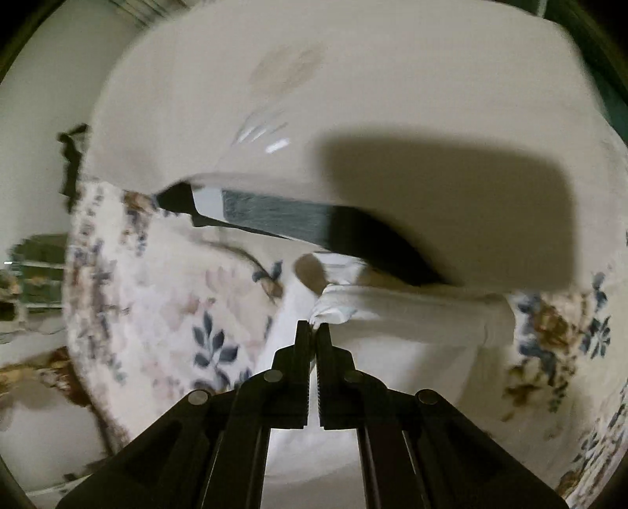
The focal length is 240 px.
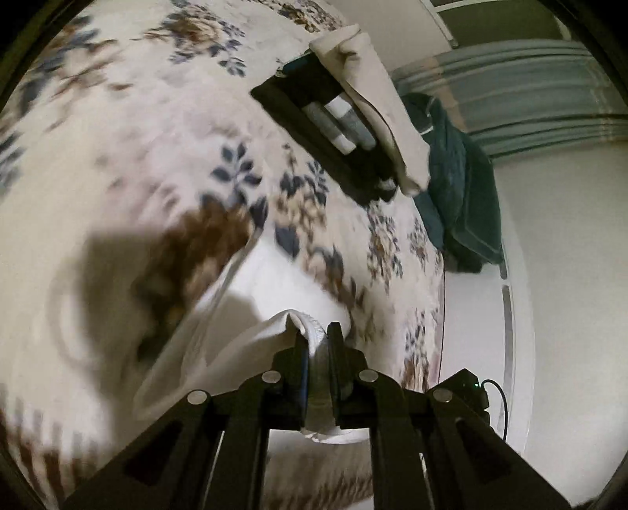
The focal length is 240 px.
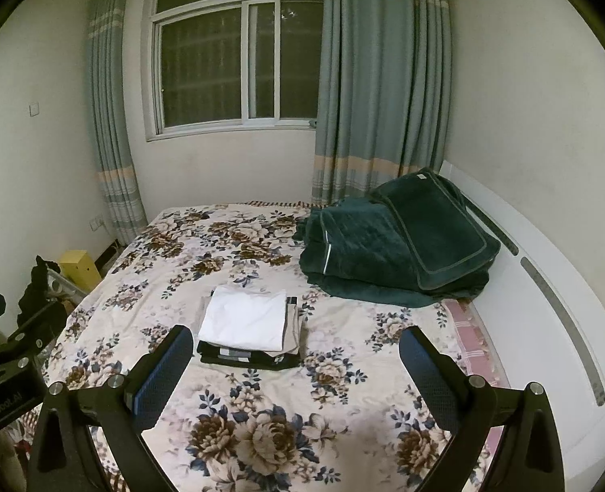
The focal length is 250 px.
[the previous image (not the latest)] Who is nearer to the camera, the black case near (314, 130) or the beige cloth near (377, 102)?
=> beige cloth
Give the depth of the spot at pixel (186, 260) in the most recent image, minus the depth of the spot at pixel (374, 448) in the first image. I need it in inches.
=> 37.7
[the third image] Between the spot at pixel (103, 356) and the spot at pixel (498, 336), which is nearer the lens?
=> spot at pixel (103, 356)
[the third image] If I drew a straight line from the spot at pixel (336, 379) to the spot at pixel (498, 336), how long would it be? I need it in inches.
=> 26.2
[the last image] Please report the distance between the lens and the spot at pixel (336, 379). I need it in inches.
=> 23.7
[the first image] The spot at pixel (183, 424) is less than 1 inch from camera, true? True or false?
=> false
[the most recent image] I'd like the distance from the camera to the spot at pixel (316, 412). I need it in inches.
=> 20.4
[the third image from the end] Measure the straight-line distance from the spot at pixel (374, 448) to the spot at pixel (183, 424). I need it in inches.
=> 2.0
